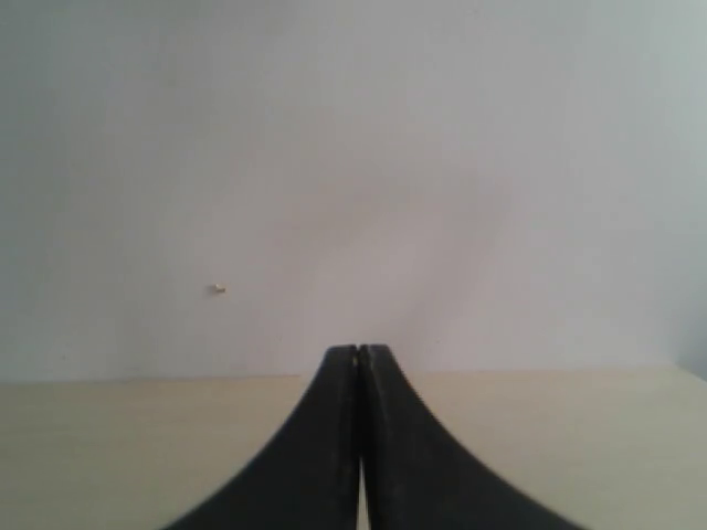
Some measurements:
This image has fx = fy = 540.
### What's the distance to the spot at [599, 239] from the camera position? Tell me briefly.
88.8 cm, roughly.

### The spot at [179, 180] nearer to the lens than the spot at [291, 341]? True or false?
True.

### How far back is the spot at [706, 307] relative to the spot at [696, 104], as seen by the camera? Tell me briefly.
Something like 15.7 cm.

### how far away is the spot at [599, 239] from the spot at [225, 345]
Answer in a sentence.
The distance is about 60.9 cm.

